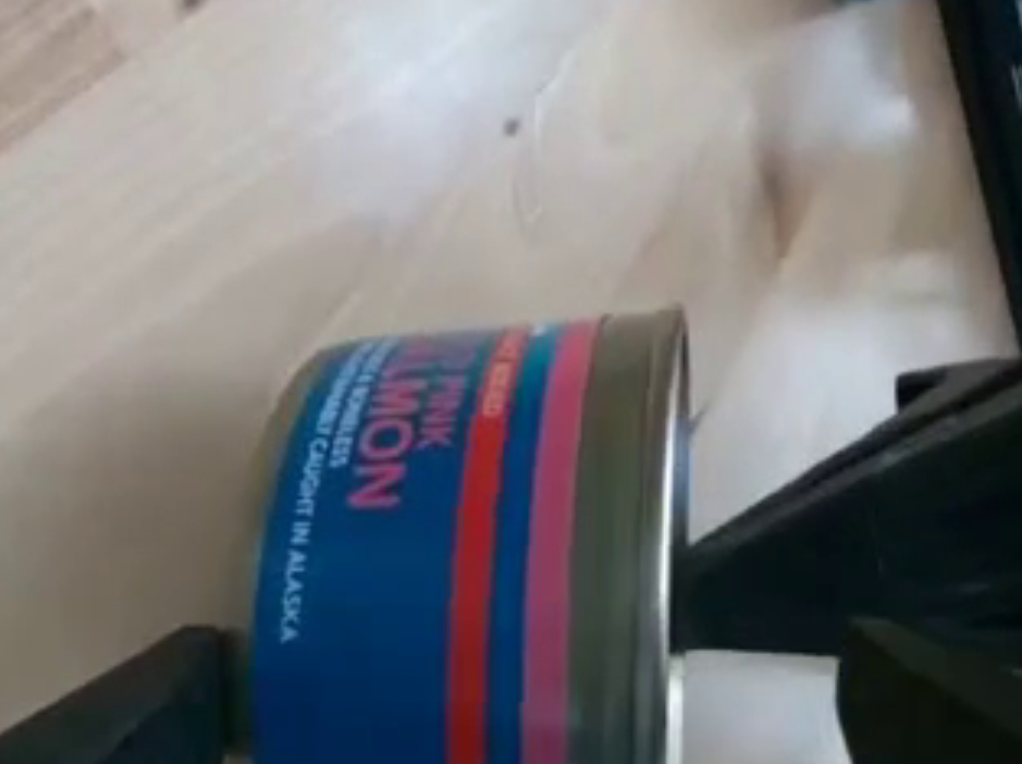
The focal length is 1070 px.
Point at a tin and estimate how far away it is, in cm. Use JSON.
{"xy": [458, 667], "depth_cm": 10.1}
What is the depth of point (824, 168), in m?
0.31
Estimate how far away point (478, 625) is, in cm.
10.0
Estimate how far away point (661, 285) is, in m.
0.24
